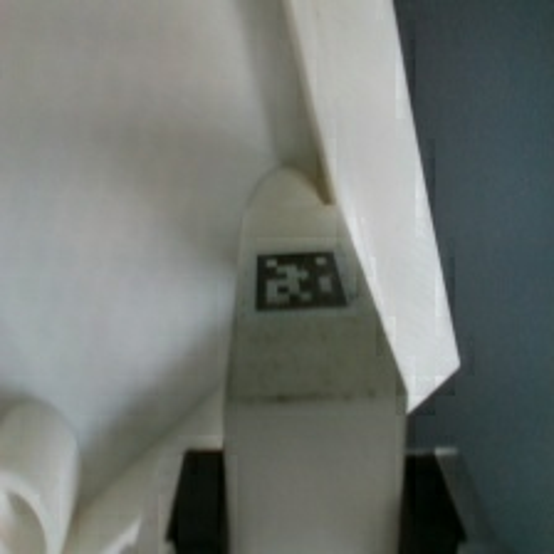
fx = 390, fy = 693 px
> Determine whether the spot at pixel [149, 154] is located at a distance greater than 320 mm from the camera.
no
> Work out whether the spot at pixel [466, 347] or the spot at pixel [107, 176] is the more distant one.
the spot at pixel [466, 347]
> Which is closer to where the photo was taken from, the spot at pixel [60, 443] or the spot at pixel [340, 87]?
the spot at pixel [340, 87]
> Checking: how far is the spot at pixel [171, 268] from my camera right now? Report lengths in millimetres.
~151 mm
> Checking: how far is the spot at pixel [186, 278] from my camera right now? Report lengths in millimetres.
~152 mm
